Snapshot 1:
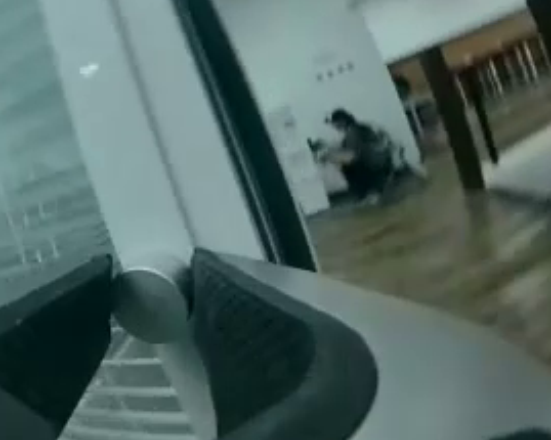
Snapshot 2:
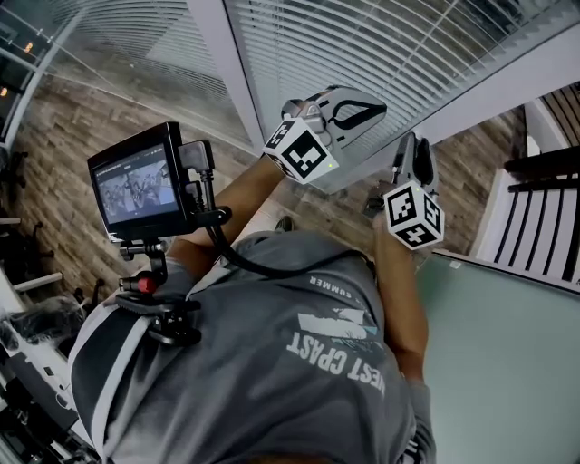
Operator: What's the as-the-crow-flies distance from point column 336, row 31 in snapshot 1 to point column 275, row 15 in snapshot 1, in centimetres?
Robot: 66 cm
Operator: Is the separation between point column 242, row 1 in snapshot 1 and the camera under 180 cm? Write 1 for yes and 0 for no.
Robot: 0
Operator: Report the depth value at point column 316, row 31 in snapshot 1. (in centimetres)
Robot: 290 cm
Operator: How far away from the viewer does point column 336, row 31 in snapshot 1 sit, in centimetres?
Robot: 291 cm
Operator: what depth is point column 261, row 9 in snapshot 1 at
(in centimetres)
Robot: 280 cm
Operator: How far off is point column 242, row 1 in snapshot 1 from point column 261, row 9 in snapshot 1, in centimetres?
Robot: 23 cm
